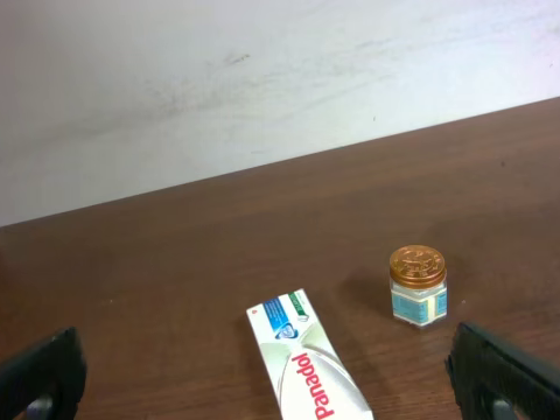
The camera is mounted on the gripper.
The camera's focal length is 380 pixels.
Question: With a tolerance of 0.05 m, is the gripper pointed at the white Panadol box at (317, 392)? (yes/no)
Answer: No.

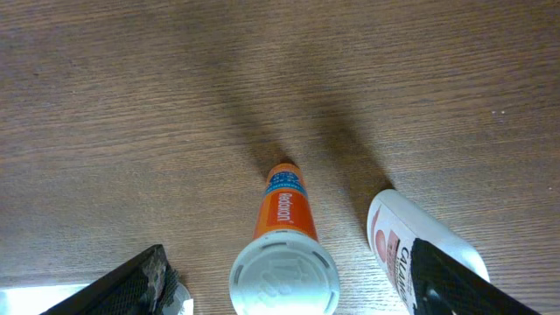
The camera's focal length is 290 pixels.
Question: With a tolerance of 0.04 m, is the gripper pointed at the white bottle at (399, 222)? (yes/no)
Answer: No.

